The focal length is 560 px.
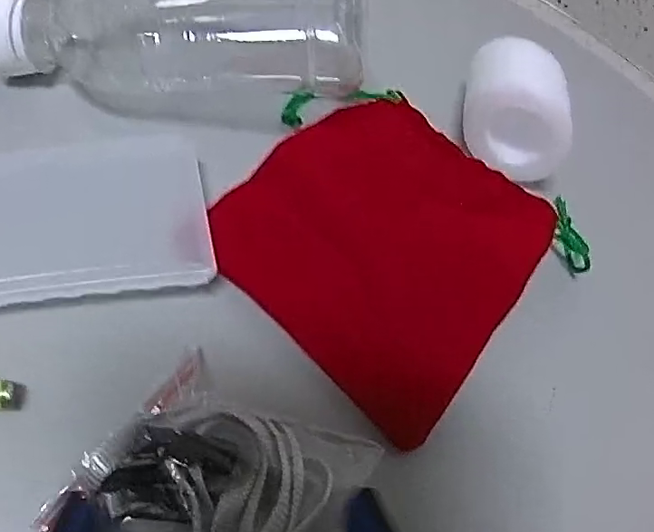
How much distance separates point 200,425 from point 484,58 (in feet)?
0.57

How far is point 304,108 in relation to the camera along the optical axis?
7.93 inches

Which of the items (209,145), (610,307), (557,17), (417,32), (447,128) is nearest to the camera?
(209,145)

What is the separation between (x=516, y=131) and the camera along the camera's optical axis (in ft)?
0.66

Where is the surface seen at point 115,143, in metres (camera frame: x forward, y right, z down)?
(0.160, -0.063, -0.039)

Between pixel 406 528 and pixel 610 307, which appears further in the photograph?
pixel 610 307

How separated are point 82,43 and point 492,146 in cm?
14.9

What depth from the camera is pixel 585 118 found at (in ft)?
0.89

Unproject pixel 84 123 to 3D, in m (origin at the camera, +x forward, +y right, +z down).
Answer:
(0.169, -0.078, -0.050)

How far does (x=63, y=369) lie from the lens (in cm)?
12.5

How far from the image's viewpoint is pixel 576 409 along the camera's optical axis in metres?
0.17

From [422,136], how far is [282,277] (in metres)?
0.09

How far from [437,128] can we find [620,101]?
174mm

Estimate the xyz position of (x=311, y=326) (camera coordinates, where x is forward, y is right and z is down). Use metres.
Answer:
(0.146, -0.004, 0.016)

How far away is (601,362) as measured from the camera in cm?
18.3

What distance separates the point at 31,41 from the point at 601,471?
233mm

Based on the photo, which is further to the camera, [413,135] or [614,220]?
[614,220]

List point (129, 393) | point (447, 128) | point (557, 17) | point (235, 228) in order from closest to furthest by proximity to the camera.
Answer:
point (129, 393) < point (235, 228) < point (447, 128) < point (557, 17)

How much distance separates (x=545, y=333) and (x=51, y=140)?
17.5 centimetres

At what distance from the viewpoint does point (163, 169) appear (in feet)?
0.52

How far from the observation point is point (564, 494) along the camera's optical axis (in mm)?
151

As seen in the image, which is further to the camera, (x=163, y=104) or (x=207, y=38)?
(x=163, y=104)

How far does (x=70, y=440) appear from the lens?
11.6 centimetres
